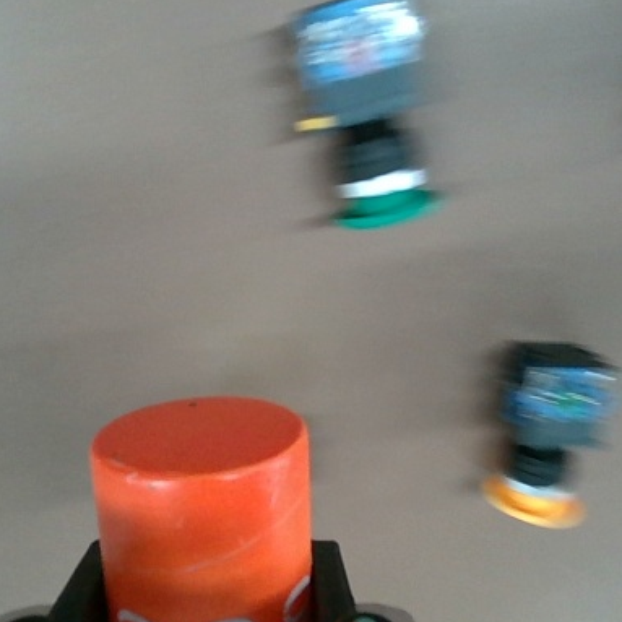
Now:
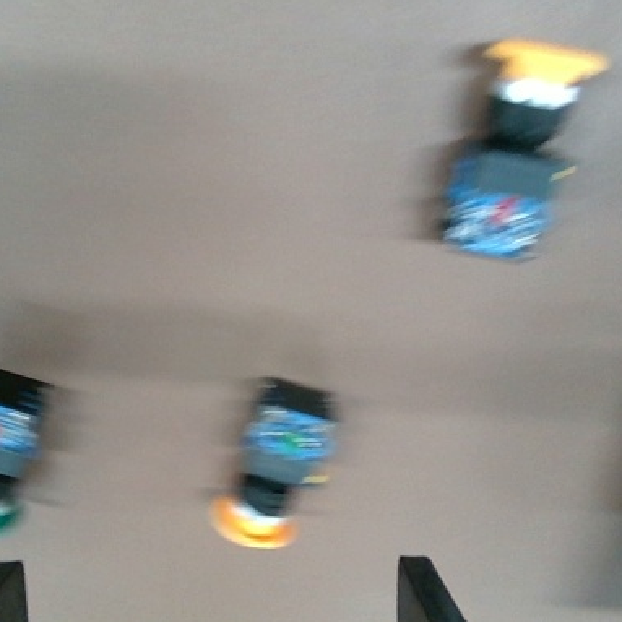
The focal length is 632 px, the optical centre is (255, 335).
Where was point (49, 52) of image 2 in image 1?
[233, 68]
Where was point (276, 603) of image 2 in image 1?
[554, 581]
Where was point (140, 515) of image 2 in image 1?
[397, 526]
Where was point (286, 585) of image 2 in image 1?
[562, 559]
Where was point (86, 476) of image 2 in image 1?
[336, 501]
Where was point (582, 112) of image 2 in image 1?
out of view
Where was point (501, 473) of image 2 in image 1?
out of view
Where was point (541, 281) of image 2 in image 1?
out of view
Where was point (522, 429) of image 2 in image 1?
out of view
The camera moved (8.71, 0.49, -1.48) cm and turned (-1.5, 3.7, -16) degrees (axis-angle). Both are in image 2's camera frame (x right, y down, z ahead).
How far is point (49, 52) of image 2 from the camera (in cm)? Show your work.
In image 1: (233, 68)
Lens distortion: small
Without the rotation = (233, 68) rotated by (1.5, -3.7, 16) degrees = (270, 47)
Shift in x = 270 − 49 = 221 px
Pixels from centre = 270 − 255 = 15 px
Depth = (focal length × move right − pixels from centre × move ahead) ÷ shift = (632 × 8.71 − 15 × (-1.48)) ÷ 221 = (5504.72 − (-22.2)) ÷ 221 = 5526.92 ÷ 221 = 25.0 cm
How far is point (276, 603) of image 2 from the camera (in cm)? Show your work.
In image 1: (554, 581)
Lens distortion: small
Without the rotation = (554, 581) rotated by (1.5, -3.7, 16) degrees = (430, 621)
Shift in x = 430 − 276 = 154 px
Pixels from centre = 430 − 255 = 175 px
Depth = (focal length × move right − pixels from centre × move ahead) ÷ shift = (632 × 8.71 − 175 × (-1.48)) ÷ 154 = (5504.72 − (-259)) ÷ 154 = 5763.72 ÷ 154 = 37.4 cm
